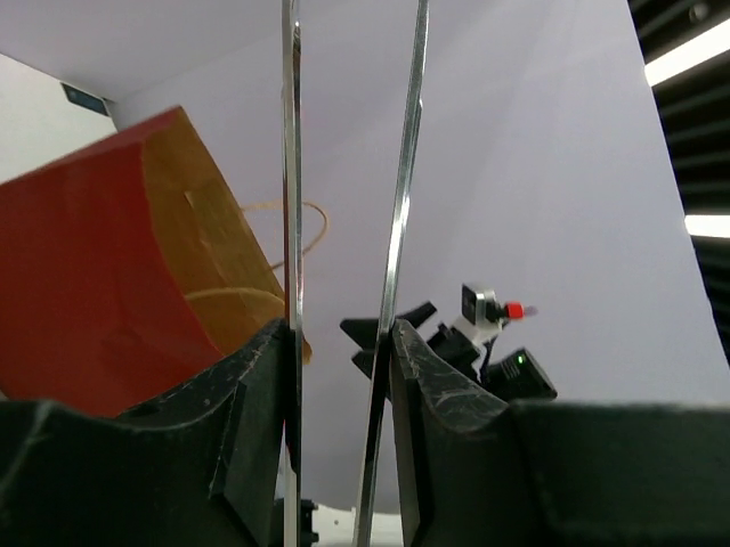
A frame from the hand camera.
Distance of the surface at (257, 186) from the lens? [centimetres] 89.0 cm.
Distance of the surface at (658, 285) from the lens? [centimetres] 85.0 cm.
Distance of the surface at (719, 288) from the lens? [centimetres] 208.8 cm.
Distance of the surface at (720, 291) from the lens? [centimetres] 208.8 cm.
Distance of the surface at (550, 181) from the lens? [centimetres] 83.7 cm.
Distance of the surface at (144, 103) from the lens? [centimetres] 87.7 cm.
